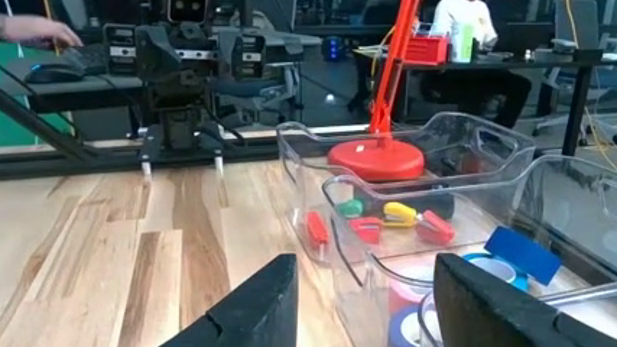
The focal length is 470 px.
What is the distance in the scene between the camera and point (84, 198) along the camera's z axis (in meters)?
0.63

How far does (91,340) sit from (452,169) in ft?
1.67

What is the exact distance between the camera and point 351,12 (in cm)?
362.0

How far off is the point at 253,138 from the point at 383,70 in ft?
0.88

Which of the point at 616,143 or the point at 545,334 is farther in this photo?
the point at 616,143

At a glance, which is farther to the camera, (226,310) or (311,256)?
(311,256)

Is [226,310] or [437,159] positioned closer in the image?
[226,310]

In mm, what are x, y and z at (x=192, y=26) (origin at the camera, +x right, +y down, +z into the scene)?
(-137, -175, 569)

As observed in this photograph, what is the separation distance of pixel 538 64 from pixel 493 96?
0.40 meters

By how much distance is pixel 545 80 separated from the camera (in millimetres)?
3549

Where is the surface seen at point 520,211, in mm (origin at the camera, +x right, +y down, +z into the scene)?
(241, 43, 518)

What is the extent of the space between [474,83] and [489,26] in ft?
1.38

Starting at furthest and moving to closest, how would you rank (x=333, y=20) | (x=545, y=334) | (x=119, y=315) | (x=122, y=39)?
(x=333, y=20) > (x=122, y=39) > (x=119, y=315) > (x=545, y=334)

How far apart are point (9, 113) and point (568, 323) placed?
77.2 cm

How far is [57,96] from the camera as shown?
114.0 centimetres

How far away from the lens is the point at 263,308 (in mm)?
76

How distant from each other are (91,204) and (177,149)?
0.17m

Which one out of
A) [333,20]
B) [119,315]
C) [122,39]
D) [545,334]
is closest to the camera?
[545,334]

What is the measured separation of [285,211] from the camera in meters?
0.58

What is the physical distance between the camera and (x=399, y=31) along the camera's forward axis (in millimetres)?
704

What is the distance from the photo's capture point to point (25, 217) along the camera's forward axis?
22.60 inches

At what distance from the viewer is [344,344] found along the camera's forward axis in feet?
1.17

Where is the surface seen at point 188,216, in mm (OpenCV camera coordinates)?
(-145, 52, 574)
